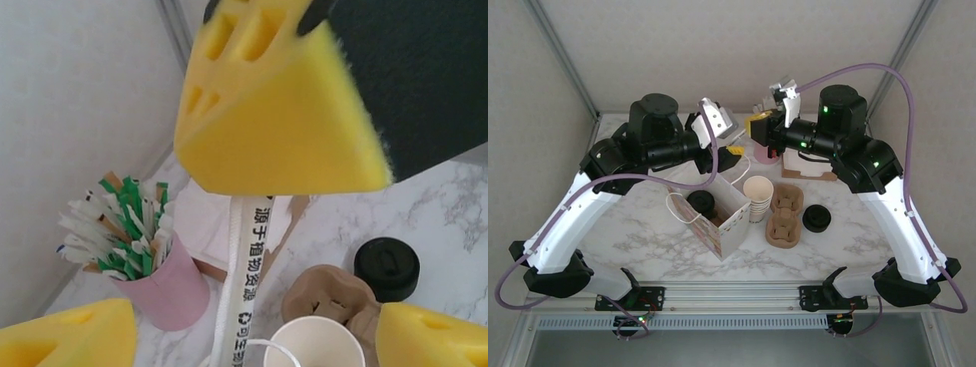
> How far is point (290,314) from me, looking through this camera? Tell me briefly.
Close to 489 mm.
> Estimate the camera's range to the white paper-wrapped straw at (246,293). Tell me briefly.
Roughly 98 mm.
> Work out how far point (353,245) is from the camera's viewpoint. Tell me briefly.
About 616 mm from the camera.
